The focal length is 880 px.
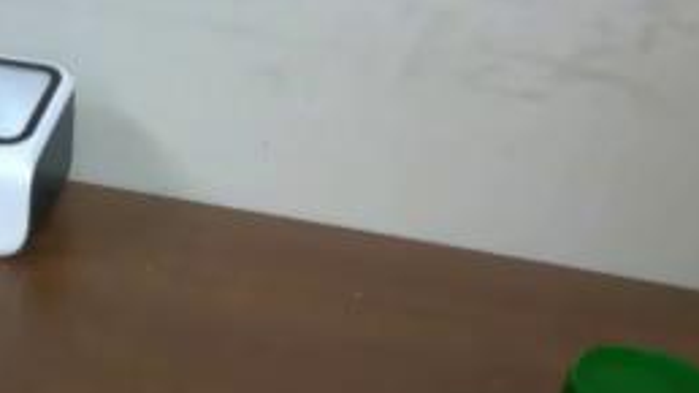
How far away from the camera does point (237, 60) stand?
0.60 m

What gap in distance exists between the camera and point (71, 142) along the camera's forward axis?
1.968 feet

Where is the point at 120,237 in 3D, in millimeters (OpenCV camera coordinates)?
(-149, 26, 562)

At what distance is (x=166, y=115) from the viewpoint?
0.62 m

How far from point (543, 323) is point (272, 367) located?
187mm

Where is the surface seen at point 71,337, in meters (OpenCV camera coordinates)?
(-0.146, 0.074, 0.447)

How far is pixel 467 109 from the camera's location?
0.60 m

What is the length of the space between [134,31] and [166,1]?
0.103 feet

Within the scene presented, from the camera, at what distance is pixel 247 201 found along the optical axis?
0.64 m

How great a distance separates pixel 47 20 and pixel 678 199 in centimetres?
44.5

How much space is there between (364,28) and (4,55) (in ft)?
0.83

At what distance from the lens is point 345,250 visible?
59.9cm

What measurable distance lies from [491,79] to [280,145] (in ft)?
0.49

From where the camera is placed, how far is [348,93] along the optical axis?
60.7cm

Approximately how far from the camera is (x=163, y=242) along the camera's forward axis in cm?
56.7

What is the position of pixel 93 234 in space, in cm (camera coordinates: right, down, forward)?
(-16.7, 2.5, 56.0)

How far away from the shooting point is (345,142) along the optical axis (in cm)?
61.9

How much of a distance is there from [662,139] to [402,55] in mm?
178
